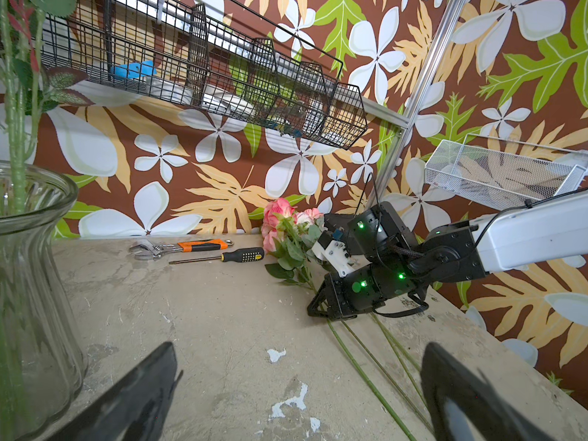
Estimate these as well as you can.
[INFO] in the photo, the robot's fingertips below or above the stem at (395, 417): Above.
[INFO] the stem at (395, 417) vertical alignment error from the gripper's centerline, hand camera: 12 in down.
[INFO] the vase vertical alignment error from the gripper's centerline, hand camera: 4 in down.
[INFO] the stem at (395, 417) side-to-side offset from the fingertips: 5 in to the right.
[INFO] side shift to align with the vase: 9 in to the left.
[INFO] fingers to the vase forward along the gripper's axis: 3 in.
